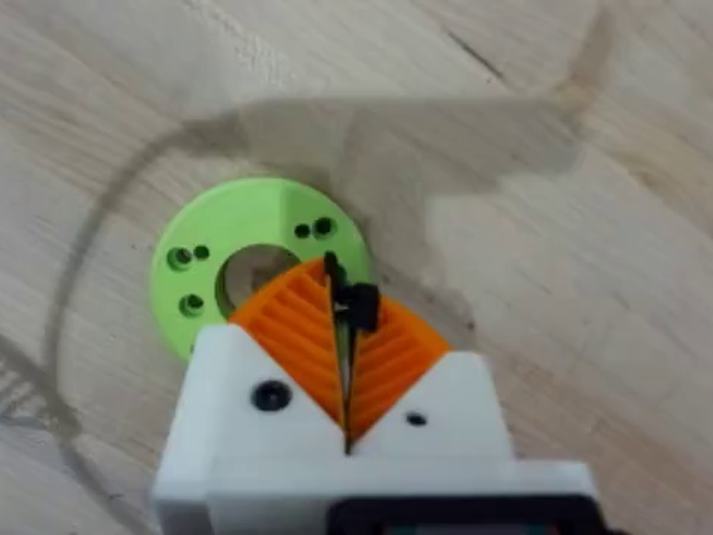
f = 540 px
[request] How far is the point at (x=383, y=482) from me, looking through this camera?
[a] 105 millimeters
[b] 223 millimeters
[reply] a
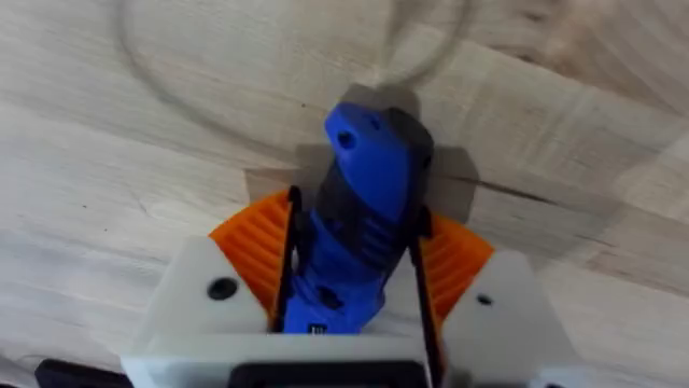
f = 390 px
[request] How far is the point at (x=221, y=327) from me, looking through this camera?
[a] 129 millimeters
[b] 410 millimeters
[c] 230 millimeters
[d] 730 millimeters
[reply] a
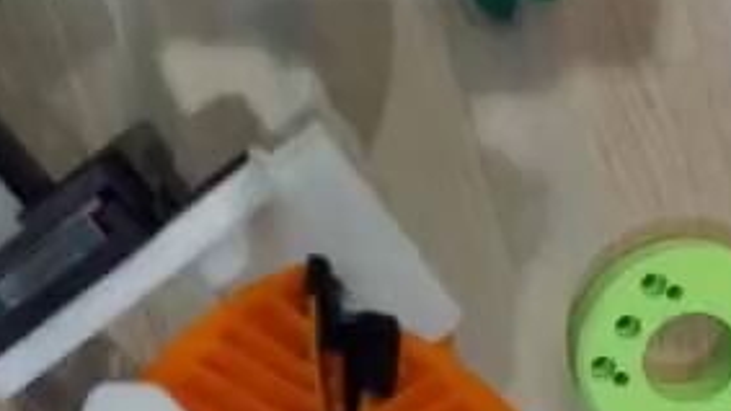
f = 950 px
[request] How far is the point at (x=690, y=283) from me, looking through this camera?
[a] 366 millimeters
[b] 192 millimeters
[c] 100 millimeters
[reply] a
